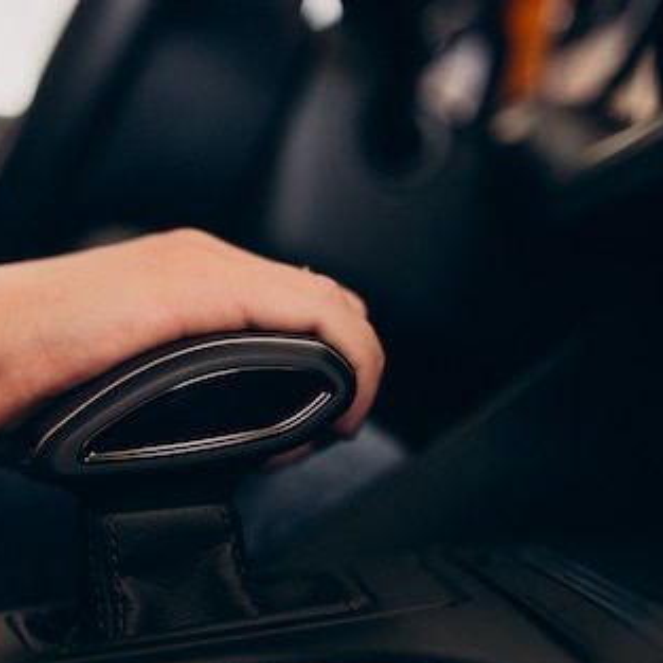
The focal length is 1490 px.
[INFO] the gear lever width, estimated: 10.3 centimeters
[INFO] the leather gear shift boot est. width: 4.7 centimeters
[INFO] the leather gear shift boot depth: 43.6 centimeters
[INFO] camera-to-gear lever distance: 42.6 centimeters
